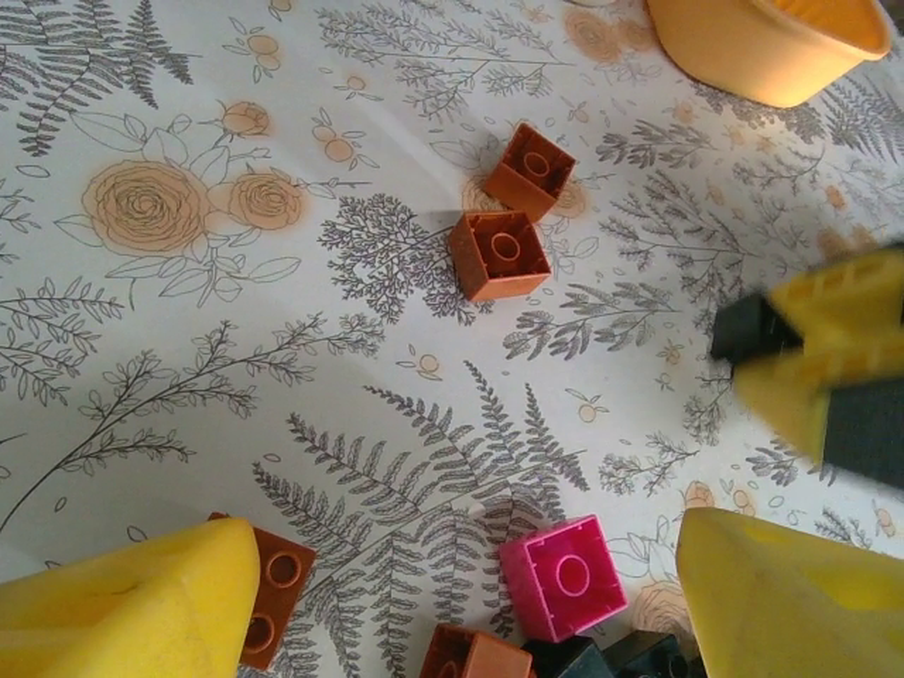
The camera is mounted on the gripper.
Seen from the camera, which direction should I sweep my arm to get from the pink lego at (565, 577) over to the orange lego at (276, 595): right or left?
left
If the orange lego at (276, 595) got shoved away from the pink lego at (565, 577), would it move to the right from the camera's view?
no
